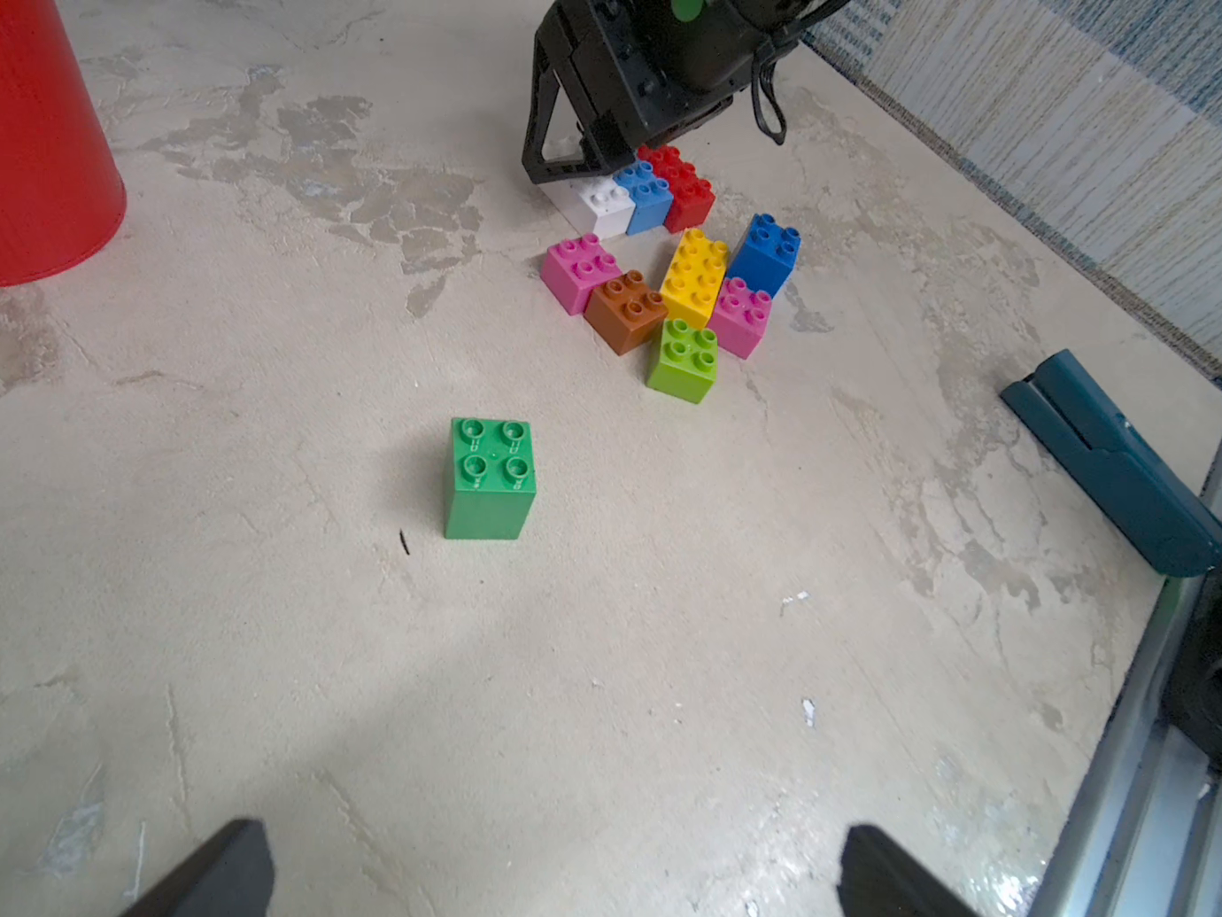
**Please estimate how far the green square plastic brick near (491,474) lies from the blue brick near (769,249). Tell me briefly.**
About 22.6 centimetres, straight-line.

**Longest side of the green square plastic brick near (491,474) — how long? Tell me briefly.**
Roughly 4.6 centimetres at its longest.

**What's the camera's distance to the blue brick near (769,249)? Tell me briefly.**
34.4 centimetres, roughly.

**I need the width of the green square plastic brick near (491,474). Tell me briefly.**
3.2 centimetres wide.

